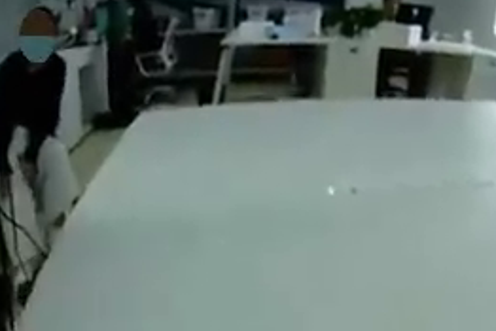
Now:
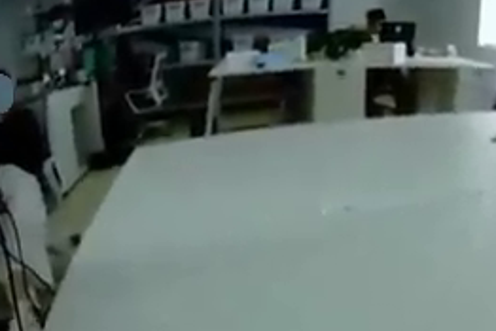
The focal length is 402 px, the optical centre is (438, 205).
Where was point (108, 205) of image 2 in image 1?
[109, 168]
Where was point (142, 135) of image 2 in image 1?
[149, 99]
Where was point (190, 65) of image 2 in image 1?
[203, 32]
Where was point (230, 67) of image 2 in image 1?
[242, 36]
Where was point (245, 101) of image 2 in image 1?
[255, 72]
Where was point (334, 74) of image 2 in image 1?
[346, 52]
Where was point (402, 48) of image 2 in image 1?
[417, 31]
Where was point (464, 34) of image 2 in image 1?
[482, 23]
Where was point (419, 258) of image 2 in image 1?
[423, 247]
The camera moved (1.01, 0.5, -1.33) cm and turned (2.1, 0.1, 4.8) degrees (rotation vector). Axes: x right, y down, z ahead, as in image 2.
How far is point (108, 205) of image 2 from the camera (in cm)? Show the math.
In image 1: (109, 168)
Lens distortion: too large to triangulate
Depth by eye ≈ 59.1 cm
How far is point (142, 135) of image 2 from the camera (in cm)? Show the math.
In image 1: (149, 99)
Lens distortion: too large to triangulate
Depth by eye ≈ 353.9 cm
